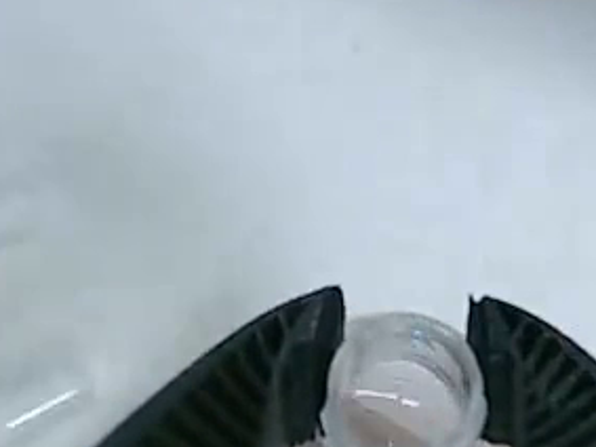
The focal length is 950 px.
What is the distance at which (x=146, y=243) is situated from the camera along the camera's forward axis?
334 millimetres

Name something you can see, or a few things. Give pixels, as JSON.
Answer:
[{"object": "clear plastic bottle", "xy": [401, 412]}]

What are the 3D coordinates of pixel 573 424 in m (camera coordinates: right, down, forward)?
(0.030, 0.022, 0.102)

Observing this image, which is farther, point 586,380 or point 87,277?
point 87,277

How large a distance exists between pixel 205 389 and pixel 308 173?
0.235 m

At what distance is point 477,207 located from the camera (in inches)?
13.44

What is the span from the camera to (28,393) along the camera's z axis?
31.1 cm

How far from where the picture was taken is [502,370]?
0.394ft

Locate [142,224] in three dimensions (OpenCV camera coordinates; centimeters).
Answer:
(-5.3, 0.0, 33.7)

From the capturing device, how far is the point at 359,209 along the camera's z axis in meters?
0.340

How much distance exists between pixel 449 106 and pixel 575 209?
62 mm

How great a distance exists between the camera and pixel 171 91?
0.359 m

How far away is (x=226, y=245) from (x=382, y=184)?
0.196 ft

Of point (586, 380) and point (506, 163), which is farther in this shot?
point (506, 163)

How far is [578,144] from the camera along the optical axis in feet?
1.162

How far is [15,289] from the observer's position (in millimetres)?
326

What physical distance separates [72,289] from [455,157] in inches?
5.57
